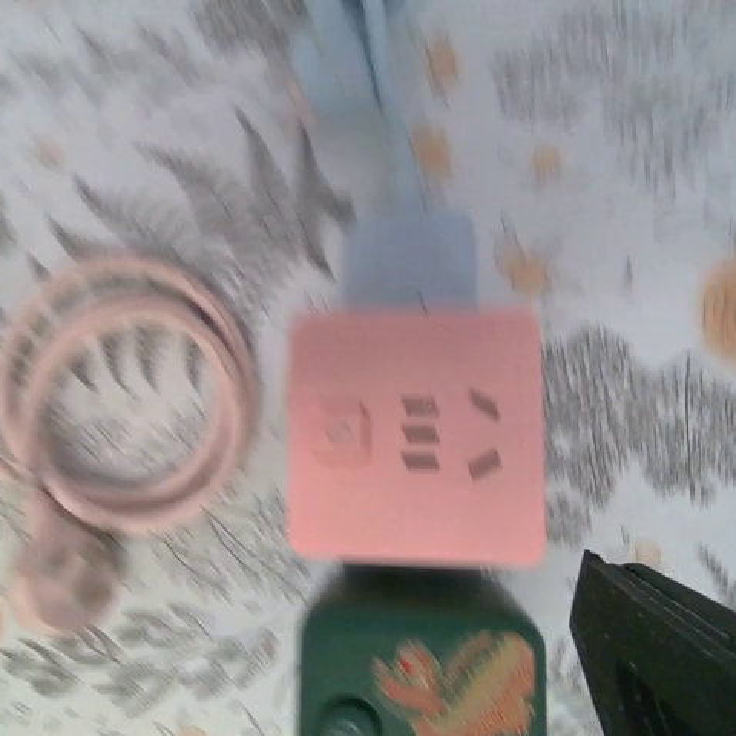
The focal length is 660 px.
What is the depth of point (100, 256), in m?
0.267
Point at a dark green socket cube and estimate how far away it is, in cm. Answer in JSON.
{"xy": [422, 663], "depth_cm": 14.8}
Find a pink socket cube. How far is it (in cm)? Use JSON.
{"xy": [417, 479], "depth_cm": 15.2}
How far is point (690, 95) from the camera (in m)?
0.232
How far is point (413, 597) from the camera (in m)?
0.159
